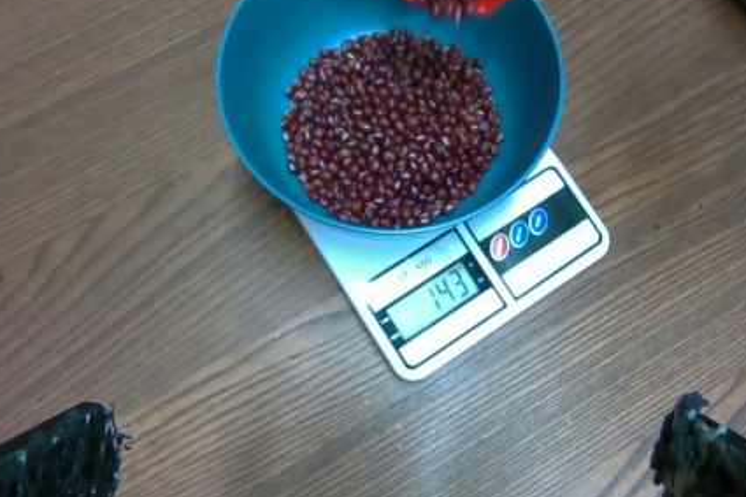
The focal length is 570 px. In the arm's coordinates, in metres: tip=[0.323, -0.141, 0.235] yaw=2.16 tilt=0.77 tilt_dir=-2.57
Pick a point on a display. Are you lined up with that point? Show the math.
Display: pixel (436, 290)
Spot straight below the gripper: (383, 426)
Offset right in the picture ≈ 0.029 m
Offset up in the picture ≈ 0.076 m
Picture right, in the arm's axes = (cos(yaw), sin(yaw)) = (cos(2.16), sin(2.16)) = (-0.556, 0.831)
Picture up, in the arm's axes = (-sin(yaw), cos(yaw)) = (-0.831, -0.556)
Move = offset right × picture right + offset up × picture up = 0.029 × (-0.556, 0.831) + 0.076 × (-0.831, -0.556) = (-0.079, -0.018) m
New position = tip + move = (0.323, -0.141) + (-0.079, -0.018) = (0.244, -0.159) m
Length of the move = √((-0.079)² + (-0.018)²) = 0.081 m
Lined up (within 0.02 m)? 0.081 ≥ 0.02, so no
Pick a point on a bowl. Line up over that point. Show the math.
Bowl: pixel (253, 60)
Spot straight below the gripper: (383, 426)
Offset right in the picture ≈ -0.071 m
Offset up in the picture ≈ 0.185 m
Picture right, in the arm's axes = (cos(yaw), sin(yaw)) = (cos(2.16), sin(2.16)) = (-0.556, 0.831)
Picture up, in the arm's axes = (-sin(yaw), cos(yaw)) = (-0.831, -0.556)
Move = offset right × picture right + offset up × picture up = -0.071 × (-0.556, 0.831) + 0.185 × (-0.831, -0.556) = (-0.114, -0.162) m
New position = tip + move = (0.323, -0.141) + (-0.114, -0.162) = (0.209, -0.303) m
Length of the move = √((-0.114)² + (-0.162)²) = 0.198 m
Lined up already (within 0.02 m)? 0.198 ≥ 0.02, so no
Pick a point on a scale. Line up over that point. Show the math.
Scale: pixel (545, 243)
Spot straight below the gripper: (383, 426)
Offset right in the picture ≈ 0.094 m
Offset up in the picture ≈ 0.105 m
Picture right, in the arm's axes = (cos(yaw), sin(yaw)) = (cos(2.16), sin(2.16)) = (-0.556, 0.831)
Picture up, in the arm's axes = (-sin(yaw), cos(yaw)) = (-0.831, -0.556)
Move = offset right × picture right + offset up × picture up = 0.094 × (-0.556, 0.831) + 0.105 × (-0.831, -0.556) = (-0.140, 0.020) m
New position = tip + move = (0.323, -0.141) + (-0.140, 0.020) = (0.183, -0.121) m
Length of the move = √((-0.140)² + 0.020²) = 0.141 m
Lined up already (within 0.02 m)? 0.141 ≥ 0.02, so no
